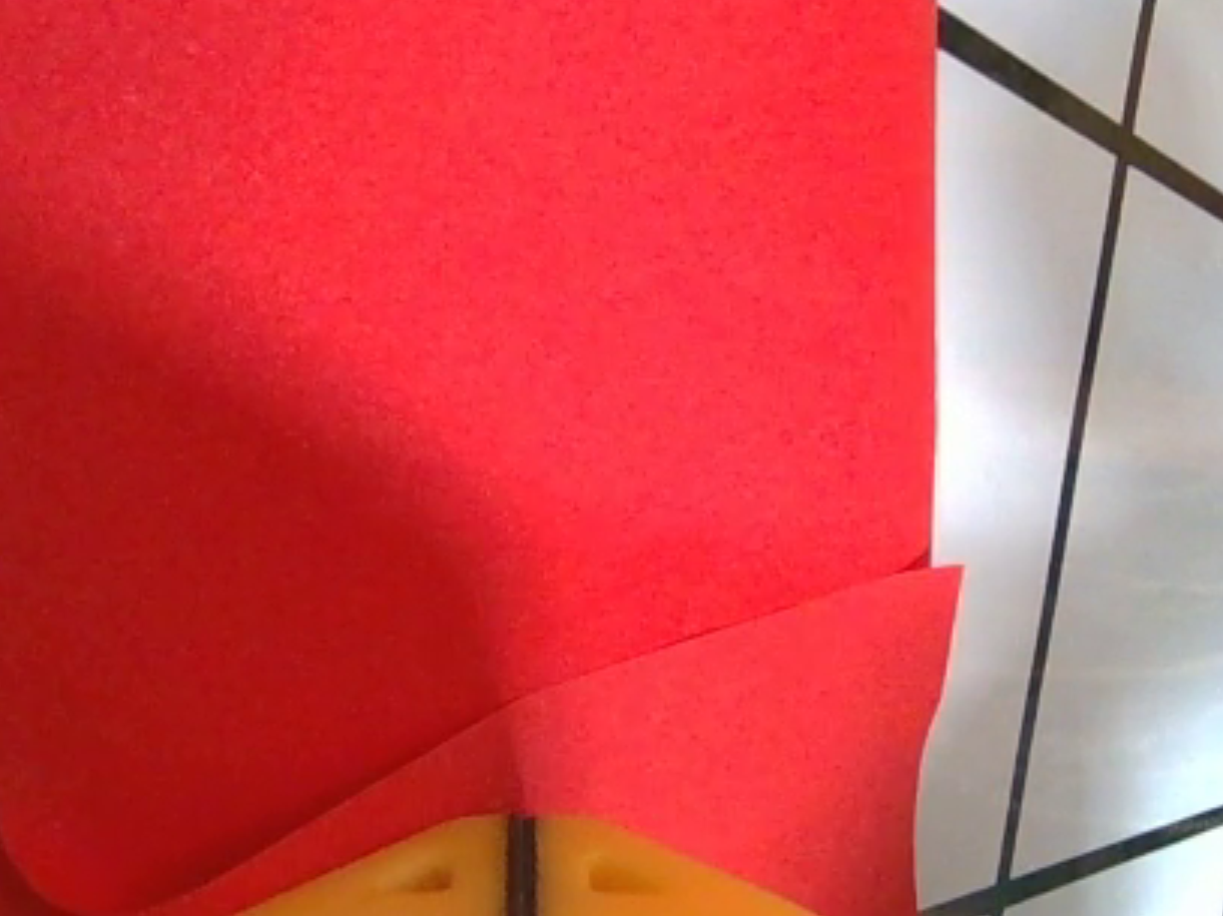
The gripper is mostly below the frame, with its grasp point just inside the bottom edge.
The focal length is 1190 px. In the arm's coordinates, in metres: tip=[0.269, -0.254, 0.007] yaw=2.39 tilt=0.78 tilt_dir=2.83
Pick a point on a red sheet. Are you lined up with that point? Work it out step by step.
Red sheet: pixel (377, 142)
Going straight down, the gripper lands at: (499, 863)
Error right in the picture ≈ -0.012 m
Error up in the picture ≈ 0.056 m
Picture right, in the arm's axes = (cos(yaw), sin(yaw)) = (cos(2.39), sin(2.39)) = (-0.731, 0.683)
Picture up, in the arm's axes = (-sin(yaw), cos(yaw)) = (-0.683, -0.731)
Move = error right · picture right + error up · picture up = -0.012 · (-0.731, 0.683) + 0.056 · (-0.683, -0.731) = (-0.029, -0.049) m
New position = tip + move = (0.269, -0.254) + (-0.029, -0.049) = (0.240, -0.303) m
Length of the move = √((-0.029)² + (-0.049)²) = 0.057 m
Lined up (within 0.02 m)? 0.057 ≥ 0.02, so no
